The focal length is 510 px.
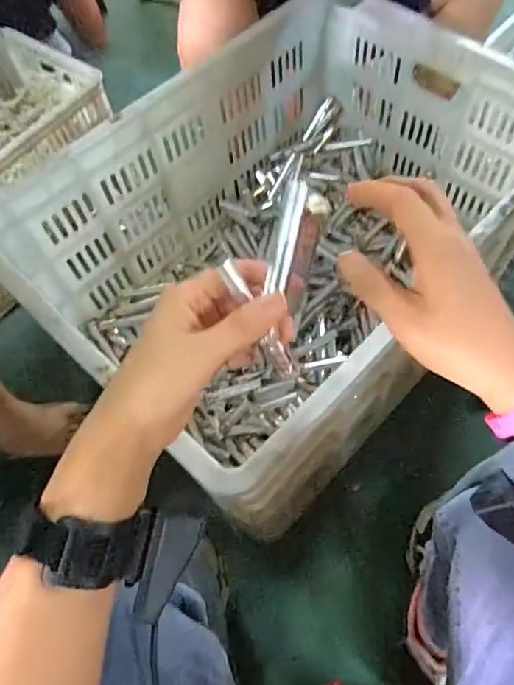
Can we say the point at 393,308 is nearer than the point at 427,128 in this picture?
Yes

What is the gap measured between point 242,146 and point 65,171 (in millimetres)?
321

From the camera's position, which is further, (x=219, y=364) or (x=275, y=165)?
(x=275, y=165)

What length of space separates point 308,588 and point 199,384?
0.599m

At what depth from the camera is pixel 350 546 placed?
2.513ft

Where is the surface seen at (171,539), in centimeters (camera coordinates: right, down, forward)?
(-5.1, 11.9, 30.5)

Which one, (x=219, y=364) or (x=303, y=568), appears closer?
(x=219, y=364)

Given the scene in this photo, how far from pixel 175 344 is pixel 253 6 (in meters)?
0.722

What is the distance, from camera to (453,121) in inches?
30.57

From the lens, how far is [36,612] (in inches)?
10.39

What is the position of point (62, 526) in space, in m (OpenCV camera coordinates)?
(-0.103, 0.098, 0.274)

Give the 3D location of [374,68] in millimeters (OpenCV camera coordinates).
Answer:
(191, -440, 819)

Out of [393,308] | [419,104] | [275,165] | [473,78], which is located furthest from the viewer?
[275,165]

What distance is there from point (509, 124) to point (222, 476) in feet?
2.108

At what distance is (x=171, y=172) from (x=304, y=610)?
0.687 meters

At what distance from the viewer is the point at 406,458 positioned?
2.492 ft

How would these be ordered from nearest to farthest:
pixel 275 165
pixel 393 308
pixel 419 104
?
pixel 393 308 → pixel 419 104 → pixel 275 165

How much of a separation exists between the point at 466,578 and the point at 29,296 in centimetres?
49.5

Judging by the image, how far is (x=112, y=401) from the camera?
0.283 meters

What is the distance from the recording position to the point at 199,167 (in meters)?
0.818

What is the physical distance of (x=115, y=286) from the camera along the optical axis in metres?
0.844

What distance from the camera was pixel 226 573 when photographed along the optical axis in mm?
757

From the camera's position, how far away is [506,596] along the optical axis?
0.346 m
